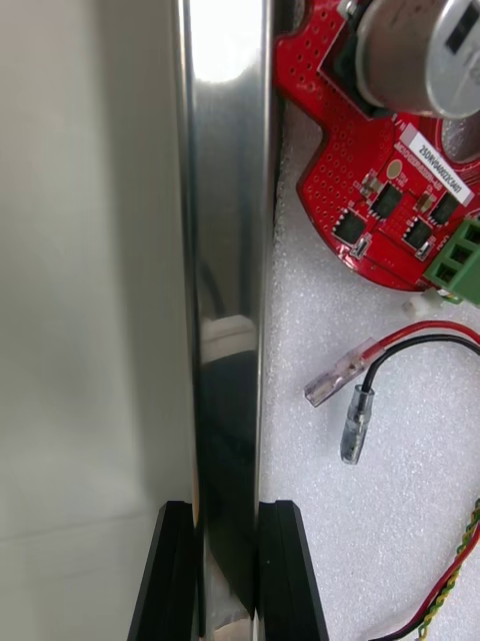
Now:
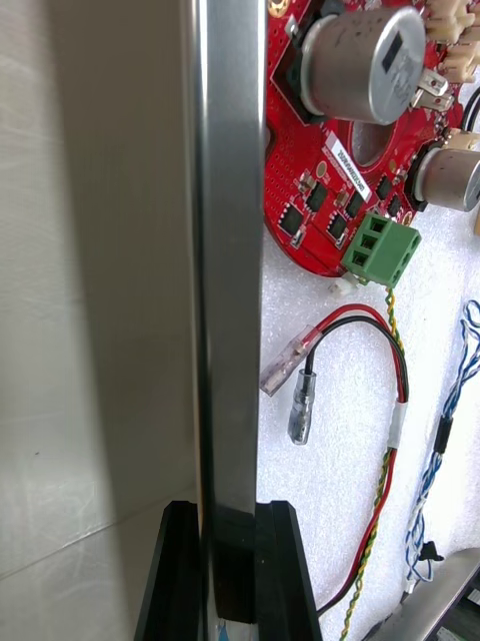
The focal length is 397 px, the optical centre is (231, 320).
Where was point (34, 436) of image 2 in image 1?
out of view
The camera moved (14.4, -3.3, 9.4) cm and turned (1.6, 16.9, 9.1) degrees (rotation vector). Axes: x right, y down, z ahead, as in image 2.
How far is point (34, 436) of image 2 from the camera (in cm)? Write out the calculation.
Match in image 1: out of view, so can't triangulate
Estimated depth ≈ 8.7 cm
